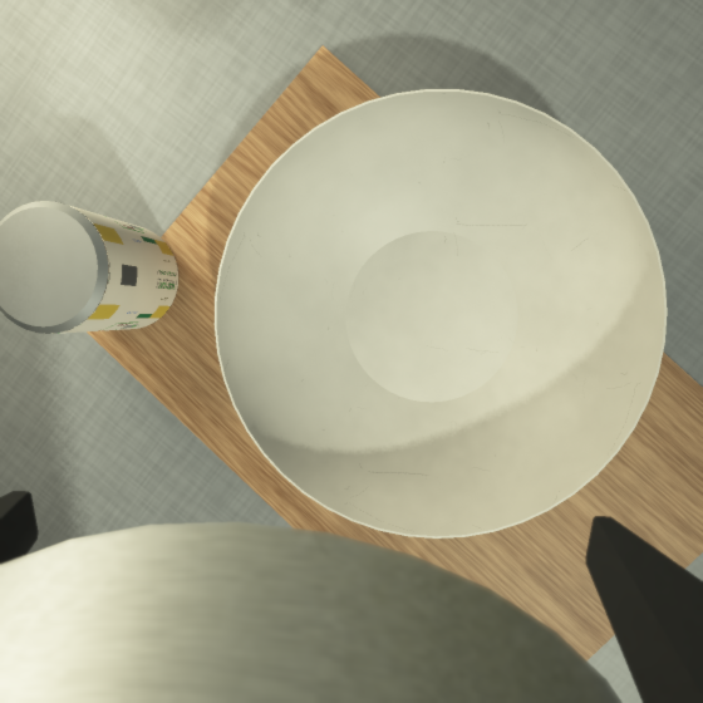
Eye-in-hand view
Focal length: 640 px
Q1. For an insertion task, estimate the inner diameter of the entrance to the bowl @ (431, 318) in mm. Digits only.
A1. 249

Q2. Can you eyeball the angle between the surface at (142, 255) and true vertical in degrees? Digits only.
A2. 0

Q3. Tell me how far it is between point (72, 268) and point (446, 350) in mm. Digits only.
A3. 239

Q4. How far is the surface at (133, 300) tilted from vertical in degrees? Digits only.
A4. 0

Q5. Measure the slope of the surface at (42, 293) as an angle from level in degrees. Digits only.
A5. 0

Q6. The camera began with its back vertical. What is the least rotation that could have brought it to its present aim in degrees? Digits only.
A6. 83

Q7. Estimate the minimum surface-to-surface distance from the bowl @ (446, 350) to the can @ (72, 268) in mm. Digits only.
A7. 54

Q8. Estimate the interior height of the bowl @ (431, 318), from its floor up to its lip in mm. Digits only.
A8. 80

